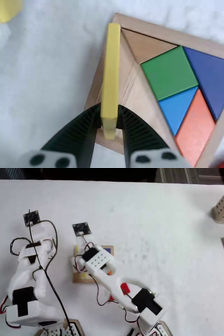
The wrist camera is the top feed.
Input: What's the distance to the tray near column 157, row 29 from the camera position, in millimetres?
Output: 139 millimetres
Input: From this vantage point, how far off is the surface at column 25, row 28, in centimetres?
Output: 17.1 centimetres
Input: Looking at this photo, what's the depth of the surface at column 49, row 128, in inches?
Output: 7.1 inches
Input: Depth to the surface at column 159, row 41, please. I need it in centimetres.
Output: 13.8 centimetres
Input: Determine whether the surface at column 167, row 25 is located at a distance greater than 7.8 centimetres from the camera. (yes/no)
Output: yes
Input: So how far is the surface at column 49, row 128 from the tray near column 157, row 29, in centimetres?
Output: 15.3 centimetres
